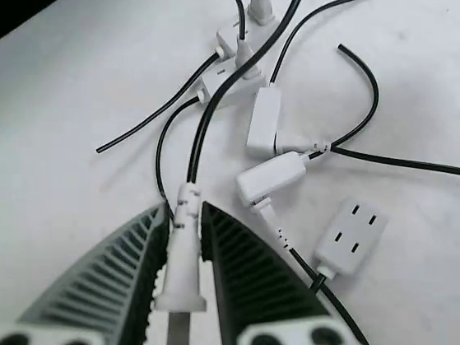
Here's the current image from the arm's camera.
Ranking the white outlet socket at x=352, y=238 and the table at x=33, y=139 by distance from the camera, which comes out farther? That would be the table.
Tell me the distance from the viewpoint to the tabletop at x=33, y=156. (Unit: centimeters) Looks like 34.3 centimeters.
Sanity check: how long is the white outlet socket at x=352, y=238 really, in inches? Probably 2.0 inches.
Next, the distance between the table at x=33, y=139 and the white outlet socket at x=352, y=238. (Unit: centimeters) Just about 28.4 centimeters.
